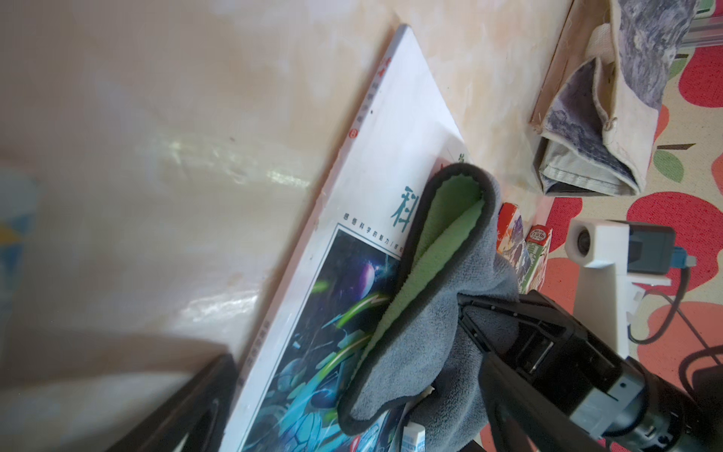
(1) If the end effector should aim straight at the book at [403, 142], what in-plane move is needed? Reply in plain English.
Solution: You'd go 2.4 centimeters right and 6.3 centimeters up.
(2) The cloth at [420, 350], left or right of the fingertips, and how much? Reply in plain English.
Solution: Approximately 3.9 centimeters right.
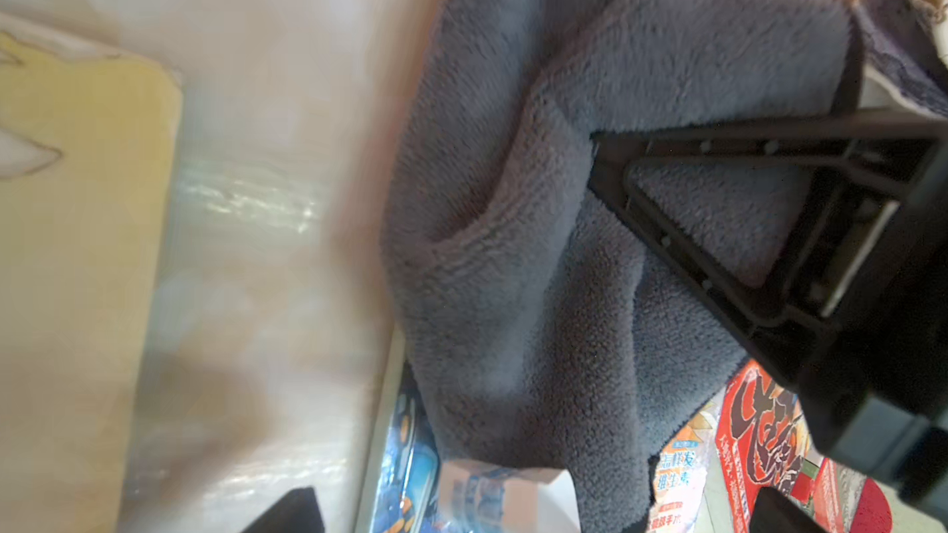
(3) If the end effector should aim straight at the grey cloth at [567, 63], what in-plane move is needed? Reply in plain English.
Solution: You'd go 0.8 centimeters right and 7.8 centimeters up.
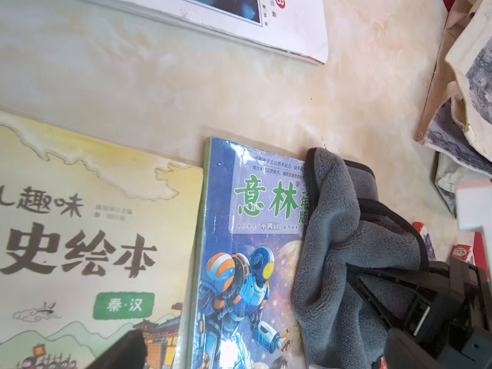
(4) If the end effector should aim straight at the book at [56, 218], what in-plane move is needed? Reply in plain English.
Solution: You'd go 10.8 centimeters left and 2.2 centimeters up.
